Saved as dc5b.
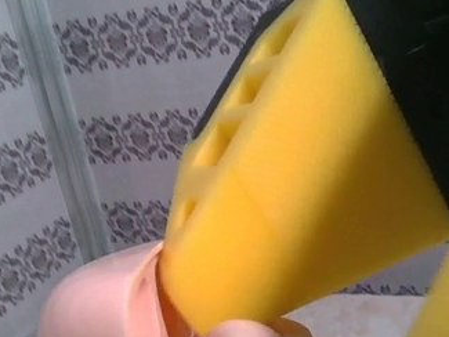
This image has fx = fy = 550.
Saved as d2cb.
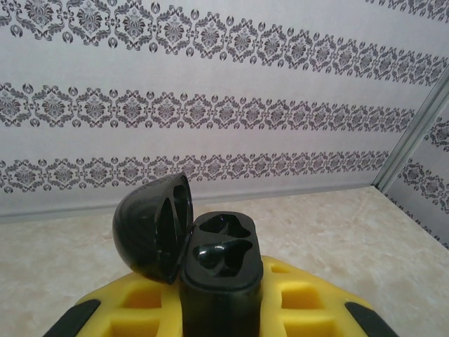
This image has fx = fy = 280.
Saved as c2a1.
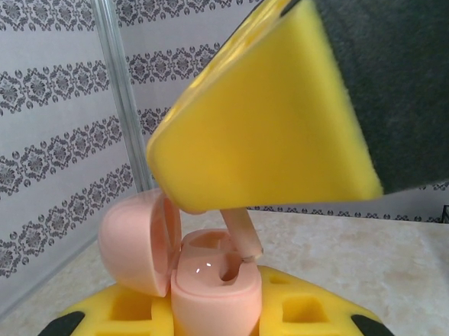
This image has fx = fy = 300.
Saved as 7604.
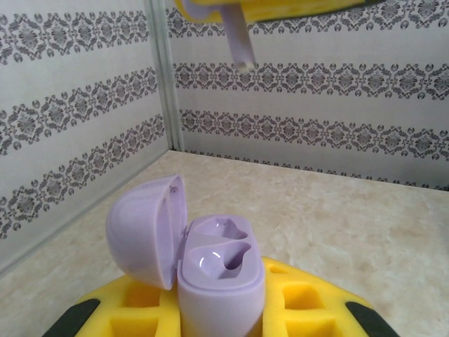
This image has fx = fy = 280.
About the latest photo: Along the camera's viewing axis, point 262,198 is 58.8 centimetres out.
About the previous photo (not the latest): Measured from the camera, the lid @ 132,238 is 6.0 centimetres away.
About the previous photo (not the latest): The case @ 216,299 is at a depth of 5.7 centimetres.
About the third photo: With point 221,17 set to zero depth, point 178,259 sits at -55.4 centimetres.
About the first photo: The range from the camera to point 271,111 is 9.1 centimetres.
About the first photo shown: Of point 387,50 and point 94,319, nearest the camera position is point 94,319.
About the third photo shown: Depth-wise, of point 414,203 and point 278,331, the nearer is point 278,331.
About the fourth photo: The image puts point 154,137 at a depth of 81.2 centimetres.
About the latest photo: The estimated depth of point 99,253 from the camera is 47.8 centimetres.
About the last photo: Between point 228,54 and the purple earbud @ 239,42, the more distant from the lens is point 228,54.
